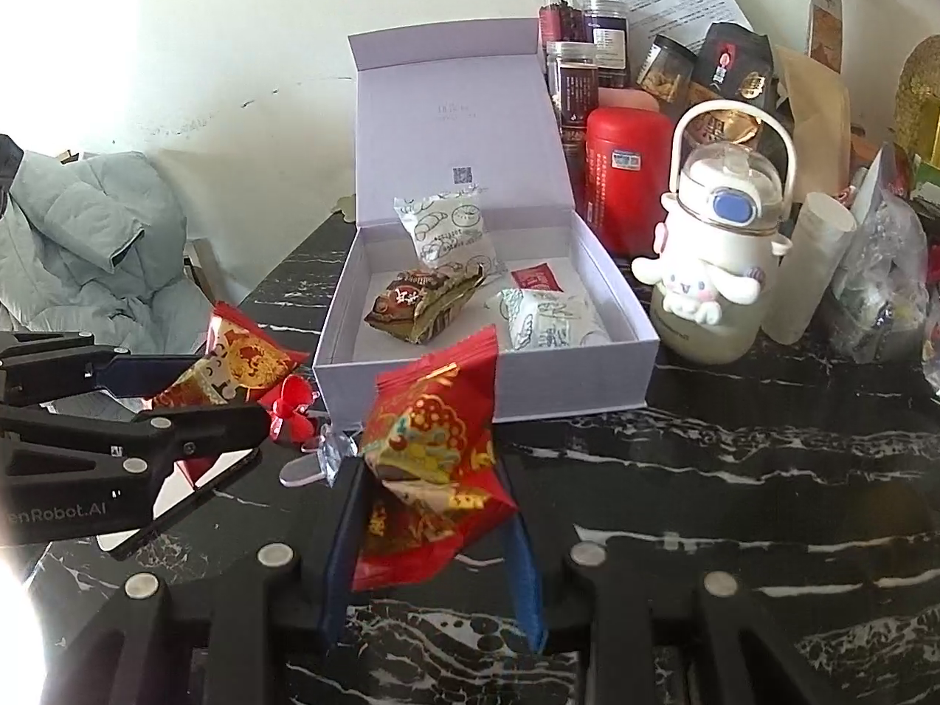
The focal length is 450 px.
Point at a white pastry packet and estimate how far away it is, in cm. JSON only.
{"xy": [544, 320], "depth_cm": 29.4}
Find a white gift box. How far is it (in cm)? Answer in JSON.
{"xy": [454, 107], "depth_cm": 46.0}
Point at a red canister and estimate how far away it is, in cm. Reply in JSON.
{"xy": [626, 173], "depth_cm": 40.5}
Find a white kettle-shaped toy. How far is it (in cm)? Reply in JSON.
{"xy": [721, 246], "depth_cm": 25.0}
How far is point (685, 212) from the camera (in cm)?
27.2
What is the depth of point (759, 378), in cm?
29.6
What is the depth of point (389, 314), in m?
0.360
